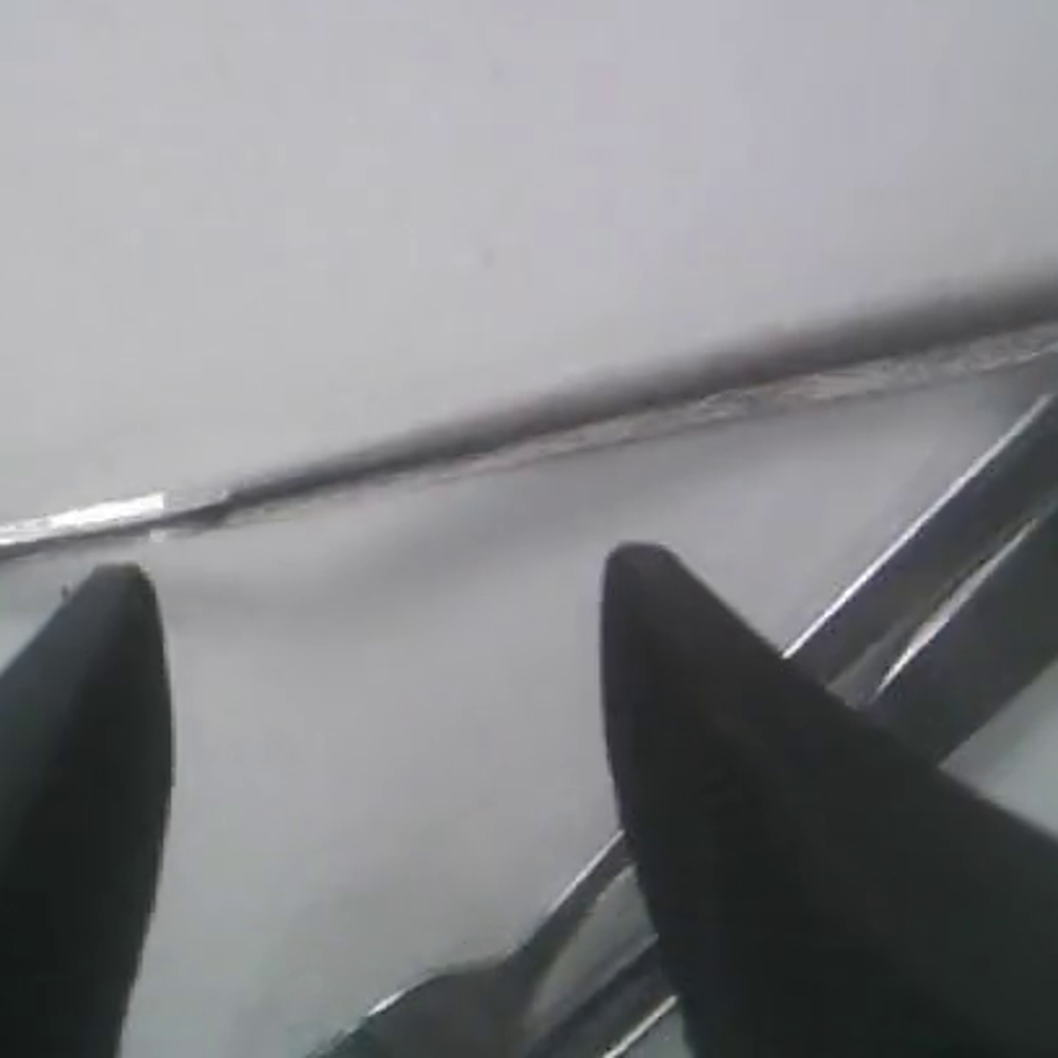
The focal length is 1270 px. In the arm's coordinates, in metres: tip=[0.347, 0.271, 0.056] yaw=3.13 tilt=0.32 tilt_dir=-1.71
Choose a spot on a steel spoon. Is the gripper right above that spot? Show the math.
Steel spoon: pixel (315, 473)
Going straight down, the gripper lands at: (338, 607)
Error right in the image: about -0.003 m
Error up in the image: about 0.018 m
Image right, in the arm's axes = (cos(yaw), sin(yaw)) = (cos(3.13), sin(3.13)) = (-1.000, 0.012)
Image up, in the arm's axes = (-sin(yaw), cos(yaw)) = (-0.012, -1.000)
Move = error right * image right + error up * image up = -0.003 * (-1.000, 0.012) + 0.018 * (-0.012, -1.000) = (0.003, -0.018) m
Goal = tip + move = (0.347, 0.271) + (0.003, -0.018) = (0.350, 0.253) m
Length of the move = sqrt(0.003^2 + (-0.018)^2) = 0.018 m
Lined up (within 0.02 m)? 0.018 < 0.02, so yes
